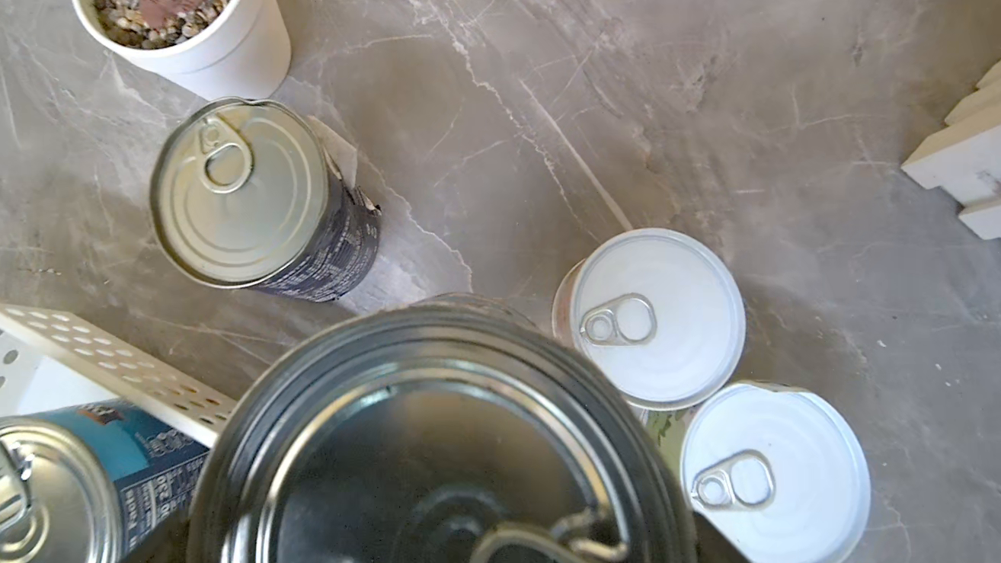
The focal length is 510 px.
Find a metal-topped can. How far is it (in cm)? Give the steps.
Location: (260, 218)
Endpoints: (254, 289), (280, 104)
Span in pixels = sqrt((280 - 254)**2 + (289 - 104)**2) = 187 px
Actual span ~ 7.2 cm
Distance = focal length * actual span / span in pixels = 510 * 7.2 / 187 = 19.6 cm
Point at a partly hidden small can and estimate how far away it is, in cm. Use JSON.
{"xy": [42, 494], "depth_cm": 19.2}
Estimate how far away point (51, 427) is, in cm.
19.3
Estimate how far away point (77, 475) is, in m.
0.190
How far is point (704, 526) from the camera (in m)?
0.087
